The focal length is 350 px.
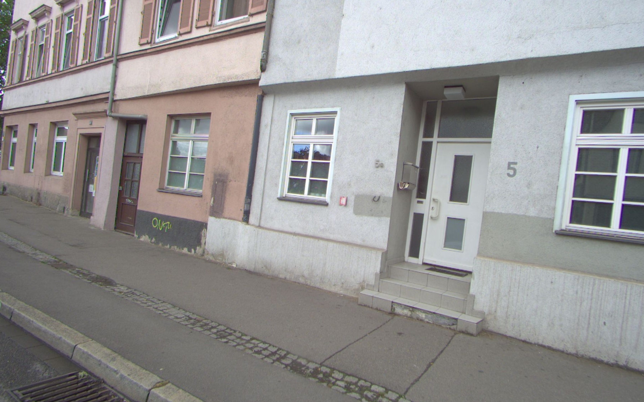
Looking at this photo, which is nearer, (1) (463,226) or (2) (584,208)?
(2) (584,208)

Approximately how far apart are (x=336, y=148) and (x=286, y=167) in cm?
122

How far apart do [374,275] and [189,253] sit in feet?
15.1

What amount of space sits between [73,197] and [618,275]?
1345 centimetres

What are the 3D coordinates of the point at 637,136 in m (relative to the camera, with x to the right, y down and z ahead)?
(3.73, -0.73, 4.09)

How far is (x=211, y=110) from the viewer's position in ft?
26.3

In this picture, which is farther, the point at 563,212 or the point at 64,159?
the point at 64,159

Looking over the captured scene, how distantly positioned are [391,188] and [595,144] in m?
2.67

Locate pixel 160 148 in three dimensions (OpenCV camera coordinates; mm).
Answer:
(-3987, -1245, 8853)

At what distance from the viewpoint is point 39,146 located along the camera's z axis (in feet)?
43.7

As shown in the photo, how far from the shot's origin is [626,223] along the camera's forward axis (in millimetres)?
4085

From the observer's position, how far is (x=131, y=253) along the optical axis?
7479 mm

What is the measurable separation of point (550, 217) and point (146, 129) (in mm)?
9007

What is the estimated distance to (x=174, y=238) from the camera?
832 cm

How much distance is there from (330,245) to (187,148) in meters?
4.63

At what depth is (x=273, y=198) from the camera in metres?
7.00

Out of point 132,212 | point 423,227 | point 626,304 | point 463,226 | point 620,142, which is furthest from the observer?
point 132,212

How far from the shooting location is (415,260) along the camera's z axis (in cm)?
620

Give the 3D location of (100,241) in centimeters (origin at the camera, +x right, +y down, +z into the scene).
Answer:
(-517, 91, 834)

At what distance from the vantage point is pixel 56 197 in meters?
12.0

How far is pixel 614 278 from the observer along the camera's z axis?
3997 millimetres

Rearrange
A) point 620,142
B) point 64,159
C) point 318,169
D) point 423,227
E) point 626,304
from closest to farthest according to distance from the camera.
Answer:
point 626,304
point 620,142
point 318,169
point 423,227
point 64,159

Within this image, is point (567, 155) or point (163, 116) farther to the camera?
point (163, 116)
